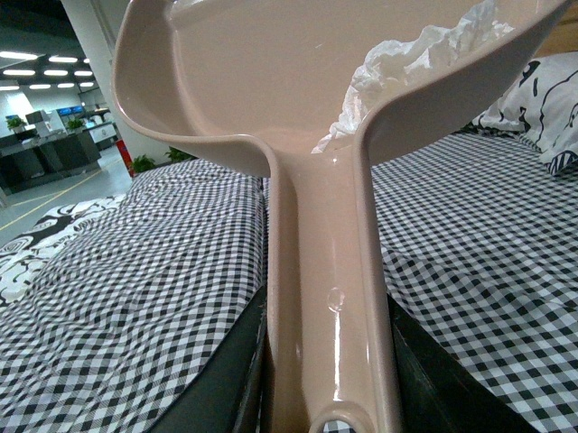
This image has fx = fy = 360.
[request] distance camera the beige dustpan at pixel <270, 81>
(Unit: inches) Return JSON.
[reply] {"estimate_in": 8.0}
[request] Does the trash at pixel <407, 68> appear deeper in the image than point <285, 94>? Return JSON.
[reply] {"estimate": false}
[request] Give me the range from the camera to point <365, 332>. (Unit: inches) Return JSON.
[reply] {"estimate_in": 3.2}
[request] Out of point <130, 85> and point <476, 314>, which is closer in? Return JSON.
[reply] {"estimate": "point <130, 85>"}
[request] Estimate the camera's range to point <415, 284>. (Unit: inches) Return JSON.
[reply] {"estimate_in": 21.6}
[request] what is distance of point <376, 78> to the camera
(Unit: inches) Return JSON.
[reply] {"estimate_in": 6.6}
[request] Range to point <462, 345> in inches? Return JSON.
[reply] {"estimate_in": 16.8}
